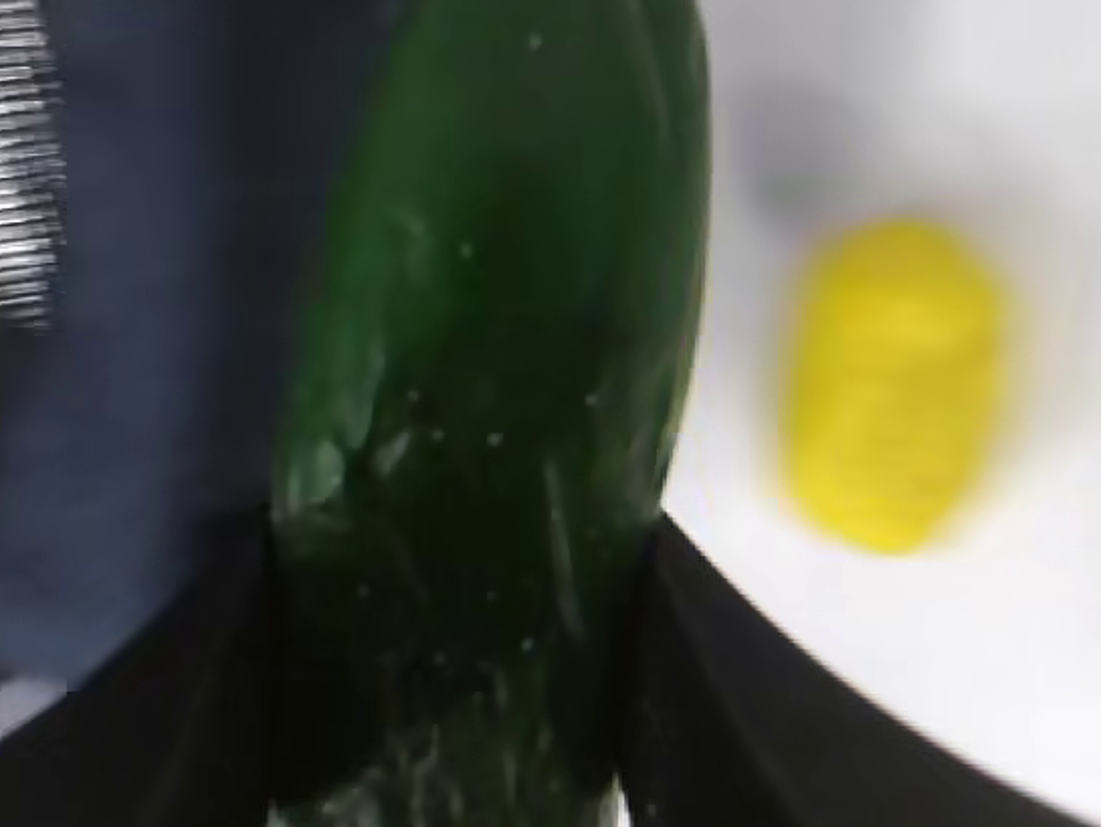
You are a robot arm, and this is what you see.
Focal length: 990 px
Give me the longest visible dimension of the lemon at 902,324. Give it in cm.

around 6.8 cm

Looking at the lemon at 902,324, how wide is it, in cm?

around 3.9 cm

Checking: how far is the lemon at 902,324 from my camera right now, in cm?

around 18.6 cm

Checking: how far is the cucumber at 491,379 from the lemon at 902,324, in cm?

around 12.5 cm

